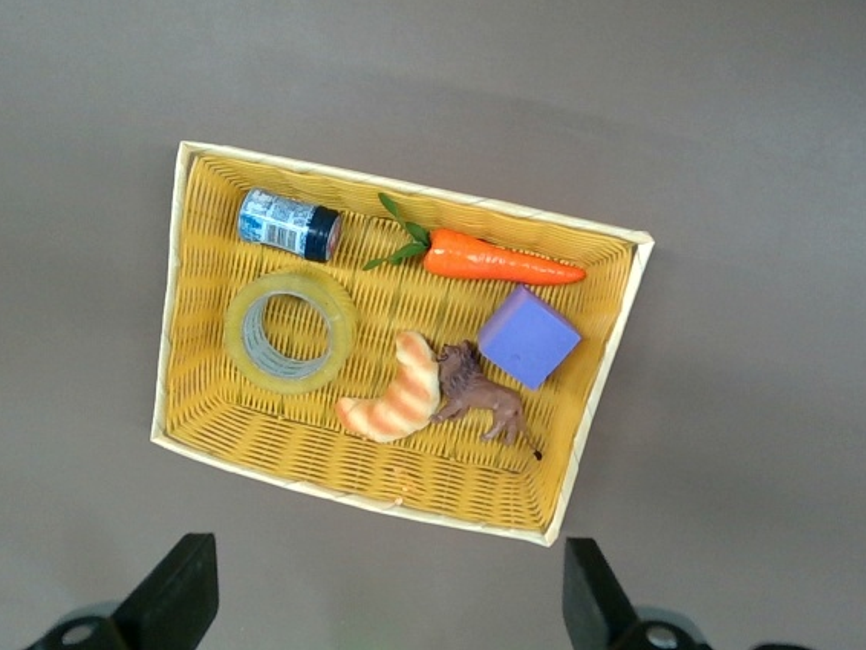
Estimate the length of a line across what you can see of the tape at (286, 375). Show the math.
Real size ≈ 10.7 cm
Edges: (265, 277), (319, 385)
Size in pixels = √((319 - 265)² + (385 - 277)²) = 121 px
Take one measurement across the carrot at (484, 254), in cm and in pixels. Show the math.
Real size ≈ 15.5 cm
Edges: (412, 239), (583, 276)
Size in pixels = √((583 - 412)² + (276 - 239)²) = 175 px
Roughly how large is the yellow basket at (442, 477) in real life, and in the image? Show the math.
Real size ≈ 38.5 cm
Edges: (165, 300), (601, 390)
Size in pixels = √((601 - 165)² + (390 - 300)²) = 445 px
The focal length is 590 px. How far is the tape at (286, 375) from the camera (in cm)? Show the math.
Depth = focal length × real size / size in pixels = 590 × 10.7 / 121 = 52.2 cm
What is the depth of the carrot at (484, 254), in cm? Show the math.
Depth = focal length × real size / size in pixels = 590 × 15.5 / 175 = 52.3 cm
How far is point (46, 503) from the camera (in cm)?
64.7
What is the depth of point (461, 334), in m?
0.564
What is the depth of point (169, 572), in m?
0.127
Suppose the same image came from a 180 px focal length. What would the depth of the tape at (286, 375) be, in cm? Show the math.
Depth = focal length × real size / size in pixels = 180 × 10.7 / 121 = 15.9 cm
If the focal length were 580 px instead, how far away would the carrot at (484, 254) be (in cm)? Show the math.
Depth = focal length × real size / size in pixels = 580 × 15.5 / 175 = 51.4 cm
